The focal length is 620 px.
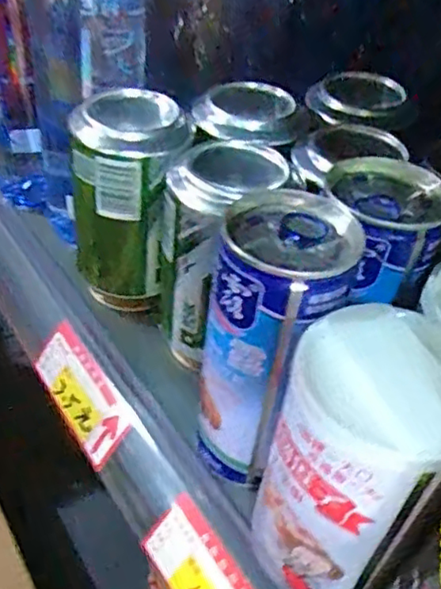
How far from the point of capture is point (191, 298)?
1.002 feet

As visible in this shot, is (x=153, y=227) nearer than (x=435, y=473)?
No

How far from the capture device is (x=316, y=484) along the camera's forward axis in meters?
0.205

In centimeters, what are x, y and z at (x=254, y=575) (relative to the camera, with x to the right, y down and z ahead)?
(1.5, 12.1, 26.2)

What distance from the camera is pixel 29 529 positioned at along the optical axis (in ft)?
2.324

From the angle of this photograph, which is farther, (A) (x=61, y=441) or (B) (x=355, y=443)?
(A) (x=61, y=441)

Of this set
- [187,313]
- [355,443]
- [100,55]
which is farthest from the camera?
[100,55]

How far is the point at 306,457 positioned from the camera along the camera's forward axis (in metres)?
0.202

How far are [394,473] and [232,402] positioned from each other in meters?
0.090

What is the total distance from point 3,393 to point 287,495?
53.7 centimetres

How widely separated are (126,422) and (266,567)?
0.109 meters

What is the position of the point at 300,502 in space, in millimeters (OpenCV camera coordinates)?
(28, 73, 216)

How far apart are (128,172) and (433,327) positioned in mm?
163

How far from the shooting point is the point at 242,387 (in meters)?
0.250

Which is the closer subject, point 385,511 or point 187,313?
point 385,511

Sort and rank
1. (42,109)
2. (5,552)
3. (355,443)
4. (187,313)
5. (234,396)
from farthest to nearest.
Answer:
(5,552)
(42,109)
(187,313)
(234,396)
(355,443)

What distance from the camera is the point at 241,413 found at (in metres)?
0.261

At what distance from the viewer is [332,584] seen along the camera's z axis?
0.770 ft

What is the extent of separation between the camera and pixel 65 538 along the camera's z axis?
711 millimetres

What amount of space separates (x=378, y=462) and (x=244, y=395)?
0.261ft

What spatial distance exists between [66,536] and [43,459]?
97mm

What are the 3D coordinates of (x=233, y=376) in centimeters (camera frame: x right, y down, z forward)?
(0.5, 3.3, 25.0)

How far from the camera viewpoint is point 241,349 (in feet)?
0.773
